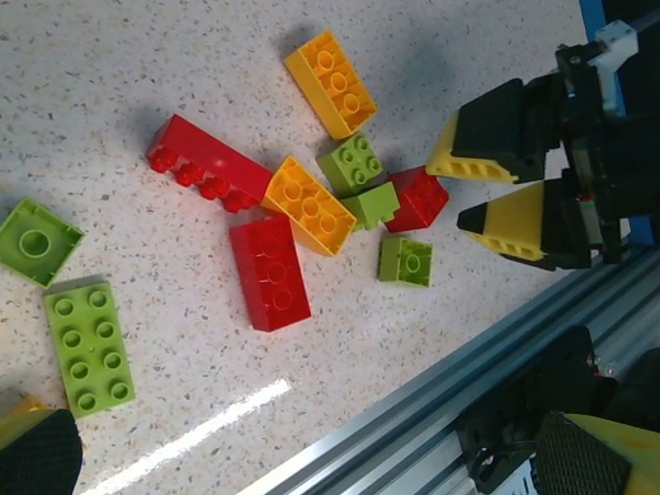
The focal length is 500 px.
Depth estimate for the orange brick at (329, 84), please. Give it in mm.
approx. 324 millimetres
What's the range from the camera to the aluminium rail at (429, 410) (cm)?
approx. 39 centimetres
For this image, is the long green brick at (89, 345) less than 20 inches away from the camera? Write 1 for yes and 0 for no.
1
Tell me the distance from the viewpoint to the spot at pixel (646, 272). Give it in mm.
approx. 606 millimetres
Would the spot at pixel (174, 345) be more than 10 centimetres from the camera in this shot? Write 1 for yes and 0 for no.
1
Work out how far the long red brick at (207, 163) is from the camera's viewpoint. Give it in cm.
approx. 26 centimetres
